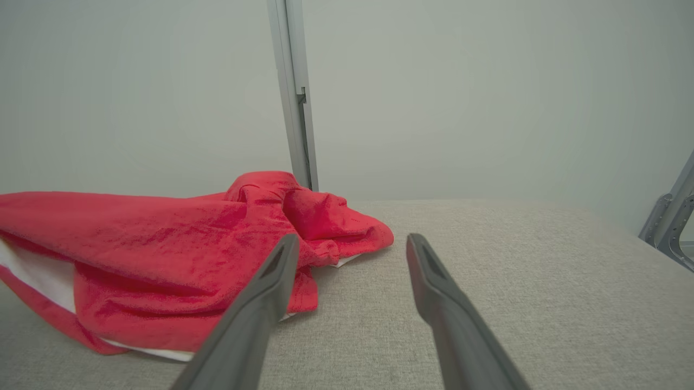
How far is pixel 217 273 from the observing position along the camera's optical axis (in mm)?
177

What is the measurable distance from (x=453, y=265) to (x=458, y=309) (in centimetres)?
19.1

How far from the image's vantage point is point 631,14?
48.5cm

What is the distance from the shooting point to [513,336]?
179 mm

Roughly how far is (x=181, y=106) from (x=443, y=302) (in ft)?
2.458

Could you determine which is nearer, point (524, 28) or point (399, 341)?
point (399, 341)

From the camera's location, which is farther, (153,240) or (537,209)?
(537,209)

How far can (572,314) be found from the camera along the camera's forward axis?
0.195 meters

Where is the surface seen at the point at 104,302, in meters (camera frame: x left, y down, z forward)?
(0.157, 0.055, 0.169)

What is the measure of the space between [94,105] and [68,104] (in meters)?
0.071

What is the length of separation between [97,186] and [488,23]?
1.050 m

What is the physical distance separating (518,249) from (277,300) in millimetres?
273

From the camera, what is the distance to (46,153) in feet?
2.262

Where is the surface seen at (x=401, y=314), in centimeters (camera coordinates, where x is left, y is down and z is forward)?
(-4.0, 7.1, 19.6)

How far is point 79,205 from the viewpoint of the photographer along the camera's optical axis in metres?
0.177

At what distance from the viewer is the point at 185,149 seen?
0.677 metres

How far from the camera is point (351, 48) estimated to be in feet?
1.818

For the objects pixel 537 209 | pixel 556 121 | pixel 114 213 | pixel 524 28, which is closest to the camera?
pixel 114 213

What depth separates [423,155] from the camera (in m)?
0.656

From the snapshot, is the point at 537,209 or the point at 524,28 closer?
the point at 537,209

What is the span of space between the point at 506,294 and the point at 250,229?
0.203 meters

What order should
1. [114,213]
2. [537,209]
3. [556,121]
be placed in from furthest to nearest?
[556,121] → [537,209] → [114,213]

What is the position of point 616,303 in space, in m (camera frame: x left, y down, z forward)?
(-0.216, 0.068, 0.204)
